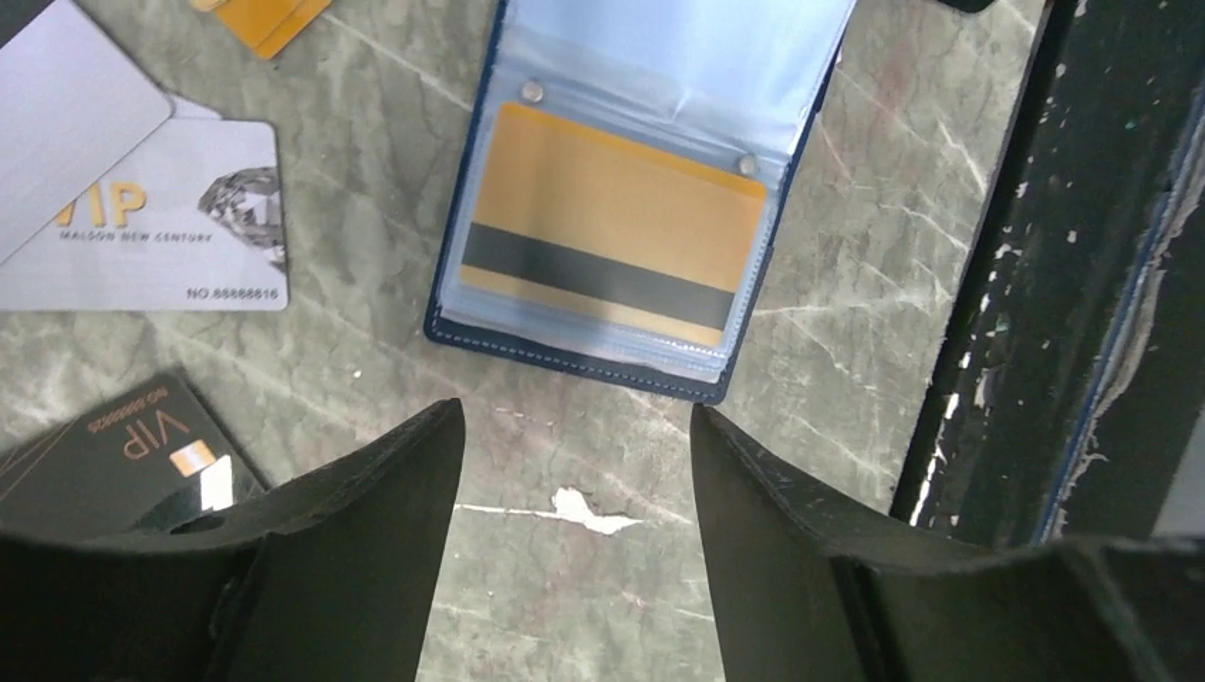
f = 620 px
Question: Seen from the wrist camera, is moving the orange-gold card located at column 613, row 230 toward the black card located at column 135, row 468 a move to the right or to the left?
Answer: left

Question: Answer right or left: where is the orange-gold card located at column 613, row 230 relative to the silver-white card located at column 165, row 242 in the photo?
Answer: right

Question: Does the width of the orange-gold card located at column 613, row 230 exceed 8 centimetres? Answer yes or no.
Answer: no

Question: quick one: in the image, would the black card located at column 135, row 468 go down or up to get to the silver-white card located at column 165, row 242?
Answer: up

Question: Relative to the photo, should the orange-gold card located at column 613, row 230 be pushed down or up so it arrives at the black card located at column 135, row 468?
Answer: down

